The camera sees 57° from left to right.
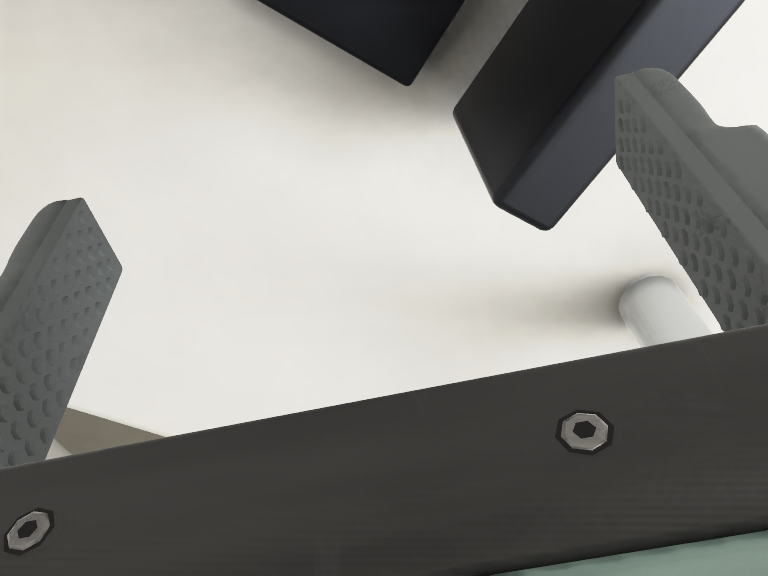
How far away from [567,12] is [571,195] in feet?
0.155

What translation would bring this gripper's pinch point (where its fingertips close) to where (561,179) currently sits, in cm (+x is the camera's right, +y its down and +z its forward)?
(5.1, -0.4, 2.5)

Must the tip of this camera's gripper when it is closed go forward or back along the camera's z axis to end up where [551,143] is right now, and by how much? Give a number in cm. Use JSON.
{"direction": "forward", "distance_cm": 1.9}

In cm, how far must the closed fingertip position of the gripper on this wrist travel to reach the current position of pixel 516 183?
4.7

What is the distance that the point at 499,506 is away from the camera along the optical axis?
0.056 meters

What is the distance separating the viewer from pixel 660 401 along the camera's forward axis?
61mm

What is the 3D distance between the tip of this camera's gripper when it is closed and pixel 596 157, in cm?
6.4

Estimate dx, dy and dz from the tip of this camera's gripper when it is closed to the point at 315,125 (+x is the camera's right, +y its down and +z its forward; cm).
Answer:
(-1.6, -3.2, 8.9)

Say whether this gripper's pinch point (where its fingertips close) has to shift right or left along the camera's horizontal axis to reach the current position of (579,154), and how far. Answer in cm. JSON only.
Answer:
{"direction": "right", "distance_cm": 5.4}

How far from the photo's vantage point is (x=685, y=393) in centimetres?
6.1

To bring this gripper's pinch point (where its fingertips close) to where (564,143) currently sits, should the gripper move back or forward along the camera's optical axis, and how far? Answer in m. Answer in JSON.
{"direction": "forward", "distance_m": 0.019}

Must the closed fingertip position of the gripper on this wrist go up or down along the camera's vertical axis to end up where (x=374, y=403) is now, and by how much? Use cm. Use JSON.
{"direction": "down", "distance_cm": 3.4}

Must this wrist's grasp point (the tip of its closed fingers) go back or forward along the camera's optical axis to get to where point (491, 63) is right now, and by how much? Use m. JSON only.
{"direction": "forward", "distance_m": 0.060}

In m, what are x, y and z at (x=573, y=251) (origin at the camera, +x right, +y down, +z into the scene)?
(0.075, -0.015, 0.283)

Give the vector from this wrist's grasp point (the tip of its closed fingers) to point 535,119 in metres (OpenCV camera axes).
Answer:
(0.044, -0.018, 0.024)

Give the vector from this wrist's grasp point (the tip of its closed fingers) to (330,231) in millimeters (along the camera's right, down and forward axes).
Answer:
(-13, 2, 114)

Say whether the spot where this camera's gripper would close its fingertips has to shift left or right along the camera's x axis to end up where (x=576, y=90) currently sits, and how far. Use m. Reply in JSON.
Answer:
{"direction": "right", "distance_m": 0.052}

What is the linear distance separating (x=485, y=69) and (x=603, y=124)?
0.186 ft

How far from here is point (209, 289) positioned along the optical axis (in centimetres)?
27.5

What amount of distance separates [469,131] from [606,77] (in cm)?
5.2
